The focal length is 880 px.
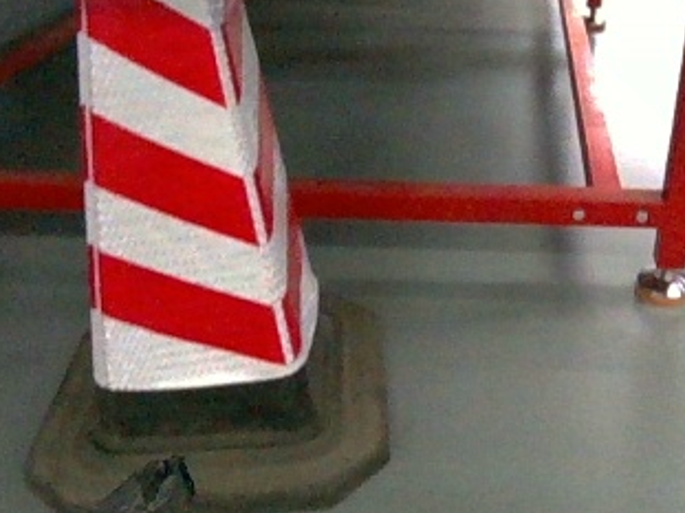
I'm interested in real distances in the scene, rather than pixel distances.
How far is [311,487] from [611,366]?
0.40 m

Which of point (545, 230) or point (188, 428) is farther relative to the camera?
point (545, 230)

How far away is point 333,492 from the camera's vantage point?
34.70 inches

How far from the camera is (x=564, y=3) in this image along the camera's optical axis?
1.99 m

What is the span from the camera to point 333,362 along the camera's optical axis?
1.01 meters

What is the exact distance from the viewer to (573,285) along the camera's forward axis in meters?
1.21

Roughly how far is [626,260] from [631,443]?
1.313 ft

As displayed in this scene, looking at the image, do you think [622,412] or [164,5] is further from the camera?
[622,412]

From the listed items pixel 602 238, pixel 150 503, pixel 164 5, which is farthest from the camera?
pixel 602 238

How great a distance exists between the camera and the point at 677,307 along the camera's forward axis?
114.3 centimetres

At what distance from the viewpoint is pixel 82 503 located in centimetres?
87.6

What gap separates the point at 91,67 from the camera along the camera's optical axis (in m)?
0.79

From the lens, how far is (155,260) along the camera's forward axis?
2.794ft

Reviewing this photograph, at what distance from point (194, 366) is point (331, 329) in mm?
235

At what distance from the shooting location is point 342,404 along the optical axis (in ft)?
3.19

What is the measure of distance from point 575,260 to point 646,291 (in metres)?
0.13

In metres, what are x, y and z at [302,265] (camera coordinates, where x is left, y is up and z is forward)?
(0.041, -0.011, 0.982)

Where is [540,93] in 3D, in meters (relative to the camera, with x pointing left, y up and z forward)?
(-0.432, 0.355, 1.902)

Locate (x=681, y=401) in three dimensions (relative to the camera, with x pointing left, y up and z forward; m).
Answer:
(-0.391, -0.169, 0.977)

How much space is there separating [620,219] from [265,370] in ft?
1.69

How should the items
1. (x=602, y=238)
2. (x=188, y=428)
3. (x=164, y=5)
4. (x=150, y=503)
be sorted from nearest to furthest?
(x=150, y=503) → (x=164, y=5) → (x=188, y=428) → (x=602, y=238)

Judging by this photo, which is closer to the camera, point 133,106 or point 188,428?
point 133,106

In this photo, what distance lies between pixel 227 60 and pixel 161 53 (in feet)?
0.18
